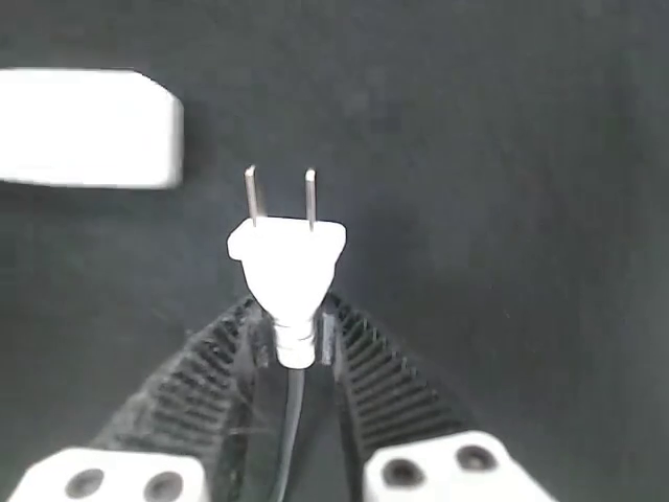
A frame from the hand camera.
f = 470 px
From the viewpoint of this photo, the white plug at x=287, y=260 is 11.4 cm away.
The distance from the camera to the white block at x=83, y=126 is 13.0 cm.
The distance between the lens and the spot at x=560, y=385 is 18.0 cm.
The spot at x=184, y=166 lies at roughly 15.3 cm from the camera.
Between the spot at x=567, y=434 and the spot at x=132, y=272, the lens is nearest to the spot at x=132, y=272.
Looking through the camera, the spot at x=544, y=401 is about 18.0 cm away.
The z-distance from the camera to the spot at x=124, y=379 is 15.9 cm.
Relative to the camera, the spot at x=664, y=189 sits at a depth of 17.7 cm.
